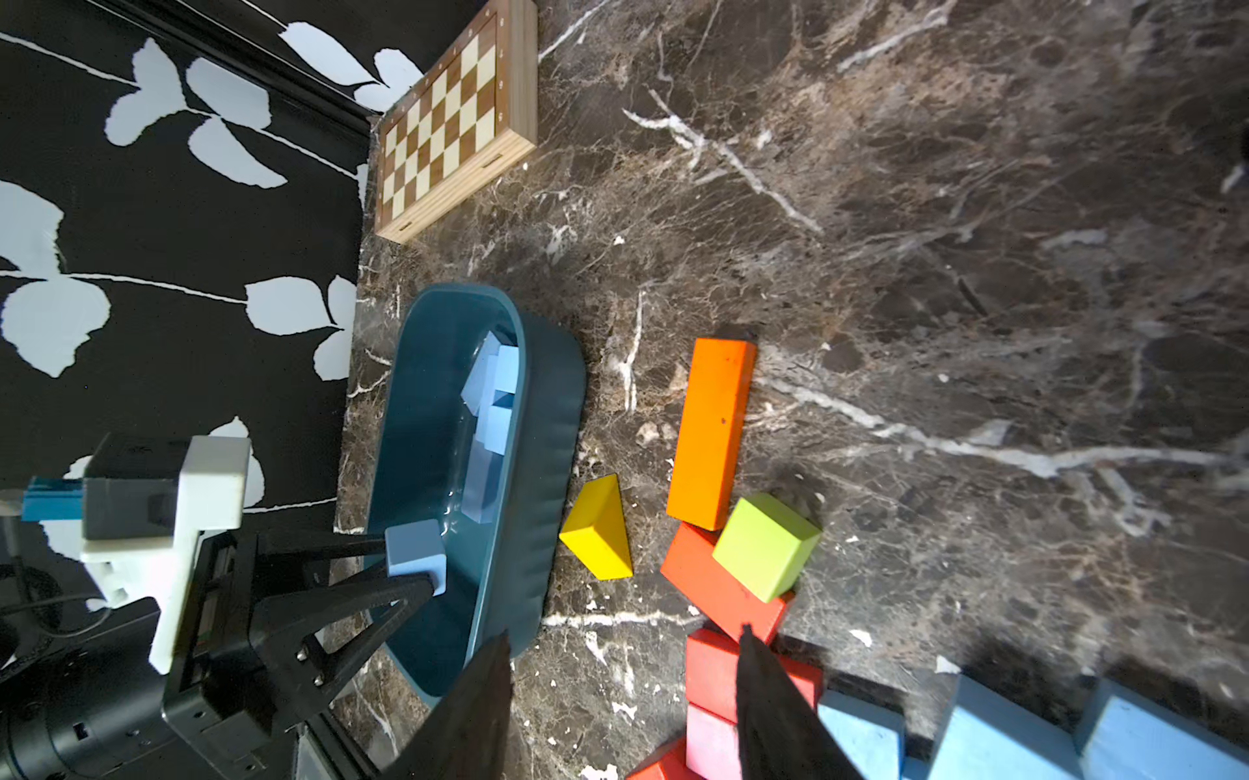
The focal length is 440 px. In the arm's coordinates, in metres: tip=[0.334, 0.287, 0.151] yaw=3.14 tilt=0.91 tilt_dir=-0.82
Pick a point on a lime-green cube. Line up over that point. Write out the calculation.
Lime-green cube: at (765, 545)
Spot straight below the gripper: (810, 564)
Gap right in the picture ~ -0.013 m
Gap up in the picture ~ 0.008 m
Picture right, in the arm's axes = (cos(yaw), sin(yaw)) = (cos(3.14), sin(3.14)) = (-1.000, 0.002)
Picture up, in the arm's axes = (-sin(yaw), cos(yaw)) = (-0.002, -1.000)
Move = gap right * picture right + gap up * picture up = -0.013 * (-1.000, 0.002) + 0.008 * (-0.002, -1.000) = (0.013, -0.008) m
New position = tip + move = (0.334, 0.287) + (0.013, -0.008) = (0.347, 0.279) m
Length of the move = sqrt(0.013**2 + (-0.008)**2) = 0.015 m
Lined up already (within 0.02 m)? 0.015 < 0.02, so yes
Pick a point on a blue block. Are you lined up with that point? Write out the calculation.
Blue block: at (1134, 740)
Spot straight below the gripper: (810, 564)
Gap right in the picture ~ 0.088 m
Gap up in the picture ~ -0.035 m
Picture right, in the arm's axes = (cos(yaw), sin(yaw)) = (cos(3.14), sin(3.14)) = (-1.000, 0.002)
Picture up, in the arm's axes = (-sin(yaw), cos(yaw)) = (-0.002, -1.000)
Move = gap right * picture right + gap up * picture up = 0.088 * (-1.000, 0.002) + (-0.035) * (-0.002, -1.000) = (-0.088, 0.035) m
New position = tip + move = (0.334, 0.287) + (-0.088, 0.035) = (0.246, 0.322) m
Length of the move = sqrt((-0.088)**2 + 0.035**2) = 0.095 m
Lined up (within 0.02 m)? 0.095 >= 0.02, so no
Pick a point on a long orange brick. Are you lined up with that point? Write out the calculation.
Long orange brick: at (722, 364)
Spot straight below the gripper: (810, 564)
Gap right in the picture ~ -0.037 m
Gap up in the picture ~ 0.086 m
Picture right, in the arm's axes = (cos(yaw), sin(yaw)) = (cos(3.14), sin(3.14)) = (-1.000, 0.002)
Picture up, in the arm's axes = (-sin(yaw), cos(yaw)) = (-0.002, -1.000)
Move = gap right * picture right + gap up * picture up = -0.037 * (-1.000, 0.002) + 0.086 * (-0.002, -1.000) = (0.037, -0.086) m
New position = tip + move = (0.334, 0.287) + (0.037, -0.086) = (0.371, 0.201) m
Length of the move = sqrt(0.037**2 + (-0.086)**2) = 0.094 m
Lined up (within 0.02 m)? 0.094 >= 0.02, so no
